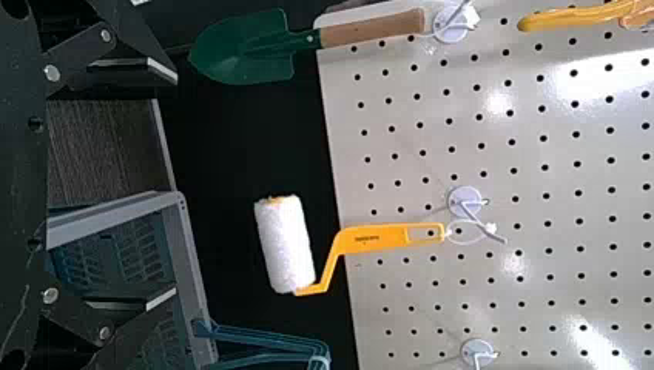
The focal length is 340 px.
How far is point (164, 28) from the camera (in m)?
0.460
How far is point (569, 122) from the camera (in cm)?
30.6
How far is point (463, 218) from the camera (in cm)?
33.5
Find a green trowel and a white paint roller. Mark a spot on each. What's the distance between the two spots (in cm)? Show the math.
Green trowel: at (244, 50), depth ~ 30.2 cm
White paint roller: at (278, 211), depth ~ 28.2 cm
Difference in the image plane ~ 14.9 cm
Depth difference = 30.2 - 28.2 = 2.0 cm
Total distance = sqrt(difference in the image plane**2 + depth difference**2) = sqrt(14.9**2 + 2.0**2) = 15.0 cm
